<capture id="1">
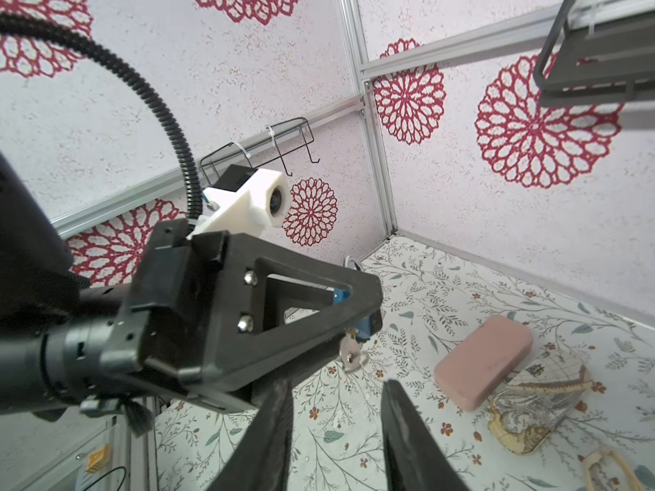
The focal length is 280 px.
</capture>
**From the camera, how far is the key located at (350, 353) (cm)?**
~14.1 cm

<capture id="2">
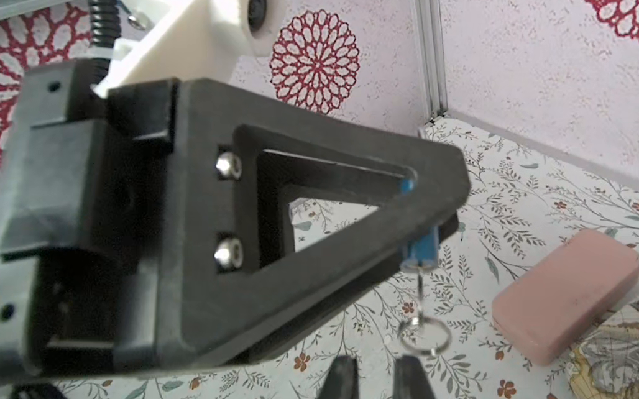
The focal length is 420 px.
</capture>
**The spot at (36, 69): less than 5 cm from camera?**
no

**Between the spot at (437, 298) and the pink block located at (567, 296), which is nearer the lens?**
the pink block located at (567, 296)

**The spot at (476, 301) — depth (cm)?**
~46.2 cm

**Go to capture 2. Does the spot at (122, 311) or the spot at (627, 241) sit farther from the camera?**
the spot at (627, 241)

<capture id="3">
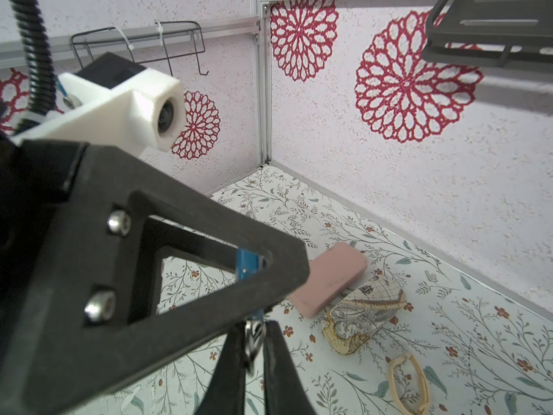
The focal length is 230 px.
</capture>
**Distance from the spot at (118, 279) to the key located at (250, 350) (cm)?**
~4.9 cm

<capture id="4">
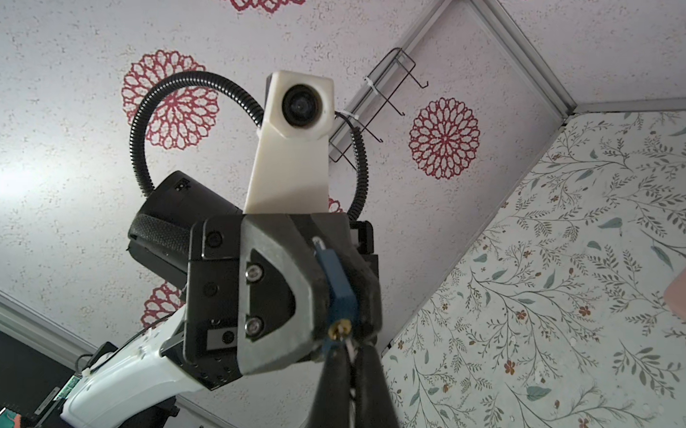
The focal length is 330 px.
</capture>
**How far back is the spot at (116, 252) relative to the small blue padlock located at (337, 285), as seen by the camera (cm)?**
~55.0 cm

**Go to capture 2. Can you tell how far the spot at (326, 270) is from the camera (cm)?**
~10.4 cm

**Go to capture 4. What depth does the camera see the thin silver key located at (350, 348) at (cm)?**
~9.4 cm

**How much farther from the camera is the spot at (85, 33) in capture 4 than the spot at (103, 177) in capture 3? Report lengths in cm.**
49.2 cm

